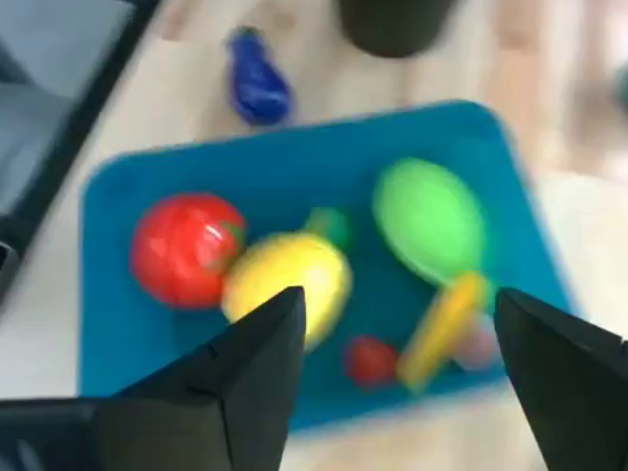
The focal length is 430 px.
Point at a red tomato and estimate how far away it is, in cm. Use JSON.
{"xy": [190, 231], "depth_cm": 18.7}
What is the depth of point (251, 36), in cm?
26.5
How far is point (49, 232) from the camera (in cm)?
23.9
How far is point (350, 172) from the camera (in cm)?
23.1
